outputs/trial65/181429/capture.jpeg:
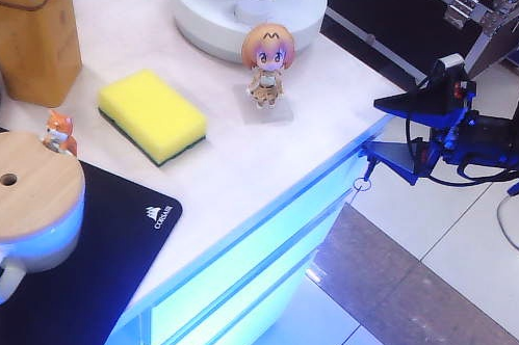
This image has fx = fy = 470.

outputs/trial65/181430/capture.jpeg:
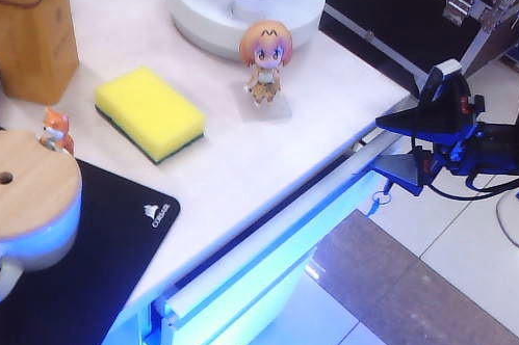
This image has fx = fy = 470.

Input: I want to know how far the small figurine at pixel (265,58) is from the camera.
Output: 496 millimeters
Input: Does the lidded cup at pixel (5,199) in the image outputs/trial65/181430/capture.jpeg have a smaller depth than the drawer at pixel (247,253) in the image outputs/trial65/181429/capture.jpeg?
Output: yes
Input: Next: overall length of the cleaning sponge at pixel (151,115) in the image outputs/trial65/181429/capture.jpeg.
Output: 106 millimeters
